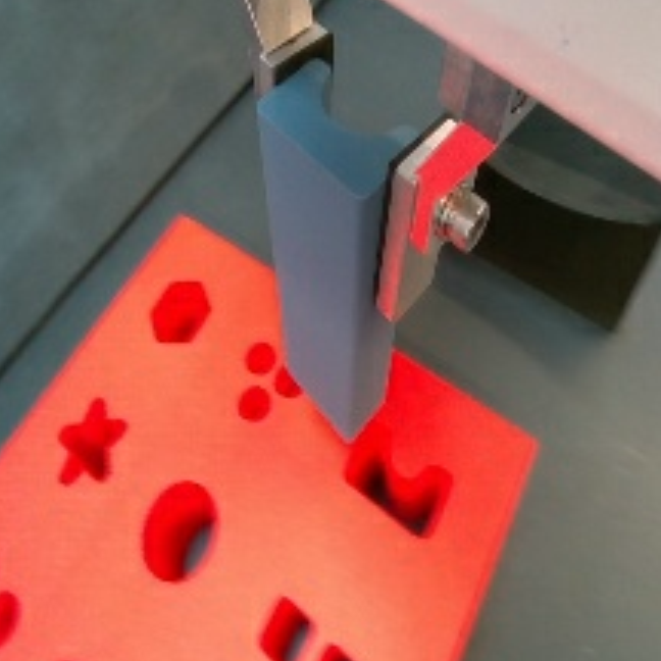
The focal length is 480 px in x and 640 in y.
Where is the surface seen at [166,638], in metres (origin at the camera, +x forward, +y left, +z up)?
(0.201, 0.070, -0.099)

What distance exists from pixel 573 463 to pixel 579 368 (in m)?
0.04

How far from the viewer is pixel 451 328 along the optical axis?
30.3 cm

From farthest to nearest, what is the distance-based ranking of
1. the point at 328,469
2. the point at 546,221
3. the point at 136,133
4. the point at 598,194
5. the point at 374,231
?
the point at 136,133 > the point at 598,194 > the point at 546,221 > the point at 328,469 > the point at 374,231

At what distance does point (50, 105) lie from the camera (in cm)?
34.6

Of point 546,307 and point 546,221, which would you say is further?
point 546,307

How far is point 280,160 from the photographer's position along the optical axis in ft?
0.42

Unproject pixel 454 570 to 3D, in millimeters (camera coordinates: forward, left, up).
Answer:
(198, -51, -74)

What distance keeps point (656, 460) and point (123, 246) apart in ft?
1.21

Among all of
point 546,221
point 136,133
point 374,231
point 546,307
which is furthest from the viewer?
point 136,133

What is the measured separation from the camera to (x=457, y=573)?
7.77 inches

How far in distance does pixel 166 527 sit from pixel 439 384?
146 millimetres

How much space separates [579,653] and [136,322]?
260mm

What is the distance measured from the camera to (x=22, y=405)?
321 mm

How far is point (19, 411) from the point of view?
0.32 m

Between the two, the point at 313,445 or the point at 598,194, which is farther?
the point at 598,194

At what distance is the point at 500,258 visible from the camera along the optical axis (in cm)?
31.3

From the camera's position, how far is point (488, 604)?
0.24m

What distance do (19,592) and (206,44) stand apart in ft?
1.10

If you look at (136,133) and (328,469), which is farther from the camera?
(136,133)

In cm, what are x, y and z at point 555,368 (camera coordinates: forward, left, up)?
(28.3, -13.2, -1.7)

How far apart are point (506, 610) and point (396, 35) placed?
365 mm

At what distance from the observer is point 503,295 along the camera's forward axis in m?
0.31
